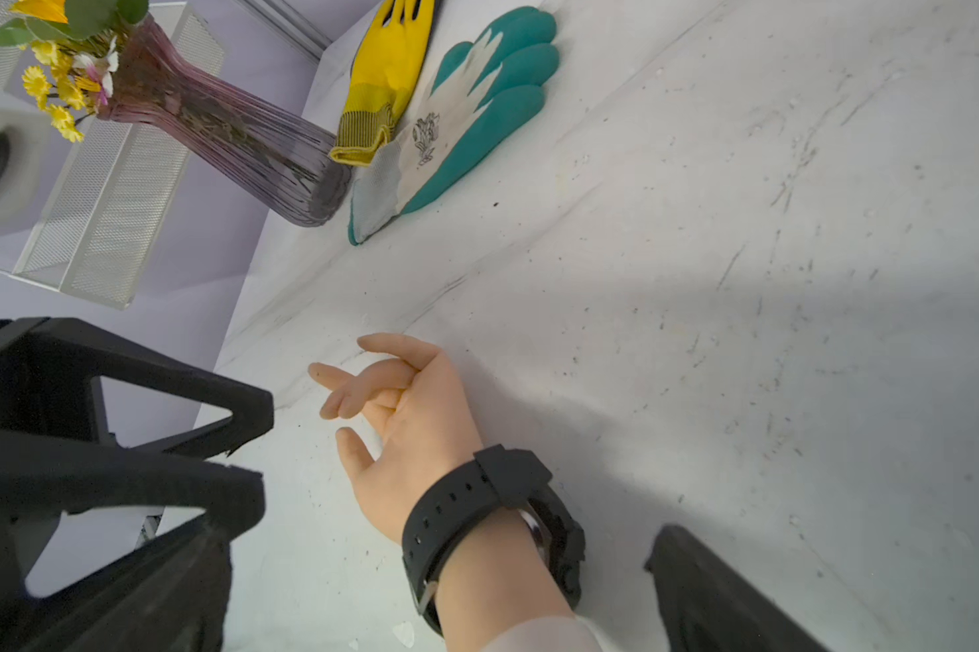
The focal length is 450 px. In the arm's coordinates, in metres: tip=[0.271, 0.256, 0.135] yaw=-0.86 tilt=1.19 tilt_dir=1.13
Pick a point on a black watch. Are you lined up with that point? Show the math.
Black watch: pixel (503, 478)
Where the gripper would land, going straight down: (666, 571)
Offset right in the picture ≈ -0.033 m
Offset up in the picture ≈ 0.028 m
Picture right, in the arm's axes = (cos(yaw), sin(yaw)) = (cos(-0.86), sin(-0.86)) = (0.652, -0.758)
Picture up, in the arm's axes = (-sin(yaw), cos(yaw)) = (0.758, 0.652)
Move = offset right * picture right + offset up * picture up = -0.033 * (0.652, -0.758) + 0.028 * (0.758, 0.652) = (0.000, 0.043) m
Target = tip + move = (0.271, 0.256) + (0.000, 0.043) = (0.271, 0.299) m
Length of the move = sqrt(0.000^2 + 0.043^2) = 0.043 m
Lined up (within 0.02 m)? 0.043 >= 0.02, so no
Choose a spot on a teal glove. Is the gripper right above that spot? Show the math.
Teal glove: pixel (485, 97)
Where the gripper would land, going straight down: (666, 571)
Offset right in the picture ≈ -0.042 m
Offset up in the picture ≈ 0.271 m
Picture right, in the arm's axes = (cos(yaw), sin(yaw)) = (cos(-0.86), sin(-0.86)) = (0.652, -0.758)
Picture up, in the arm's axes = (-sin(yaw), cos(yaw)) = (0.758, 0.652)
Move = offset right * picture right + offset up * picture up = -0.042 * (0.652, -0.758) + 0.271 * (0.758, 0.652) = (0.178, 0.209) m
Target = tip + move = (0.271, 0.256) + (0.178, 0.209) = (0.449, 0.465) m
Length of the move = sqrt(0.178^2 + 0.209^2) = 0.275 m
Lined up (within 0.02 m)? 0.275 >= 0.02, so no
